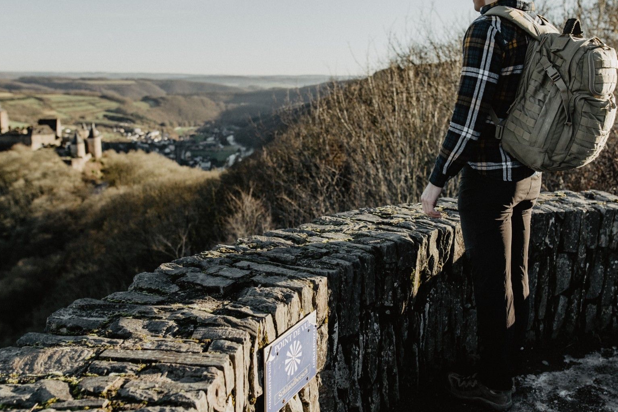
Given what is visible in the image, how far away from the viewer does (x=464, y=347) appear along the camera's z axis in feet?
10.2

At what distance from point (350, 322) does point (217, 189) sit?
25.6 meters

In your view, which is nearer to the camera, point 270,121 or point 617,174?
point 617,174

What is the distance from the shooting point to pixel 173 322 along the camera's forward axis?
1.95 m

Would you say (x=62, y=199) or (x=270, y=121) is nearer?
(x=270, y=121)

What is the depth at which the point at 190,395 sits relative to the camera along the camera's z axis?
1.51m

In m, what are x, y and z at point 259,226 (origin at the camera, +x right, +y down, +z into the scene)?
(-1.73, 0.72, 18.01)

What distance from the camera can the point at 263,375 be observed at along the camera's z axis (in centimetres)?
195

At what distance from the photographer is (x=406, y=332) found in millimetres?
2832

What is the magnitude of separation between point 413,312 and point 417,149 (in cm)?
730

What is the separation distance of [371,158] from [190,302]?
31.8 ft

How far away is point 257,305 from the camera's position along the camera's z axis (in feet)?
6.69

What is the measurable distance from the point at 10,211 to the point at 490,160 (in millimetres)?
57952

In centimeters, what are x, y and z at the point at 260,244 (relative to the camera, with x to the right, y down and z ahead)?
(-27, 21, 284)

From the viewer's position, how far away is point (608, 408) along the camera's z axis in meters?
2.69

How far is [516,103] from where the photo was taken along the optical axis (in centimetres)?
224

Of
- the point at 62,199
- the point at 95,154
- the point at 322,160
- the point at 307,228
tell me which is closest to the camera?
the point at 307,228

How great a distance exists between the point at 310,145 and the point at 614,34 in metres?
8.43

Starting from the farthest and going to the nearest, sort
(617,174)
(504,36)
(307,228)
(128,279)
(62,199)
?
(62,199)
(128,279)
(617,174)
(307,228)
(504,36)

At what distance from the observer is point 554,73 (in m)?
2.09

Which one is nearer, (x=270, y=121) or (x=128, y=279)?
(x=270, y=121)

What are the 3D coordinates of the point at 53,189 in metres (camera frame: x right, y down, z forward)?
(-25.47, -1.68, 52.69)

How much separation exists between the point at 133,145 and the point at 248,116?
207 feet
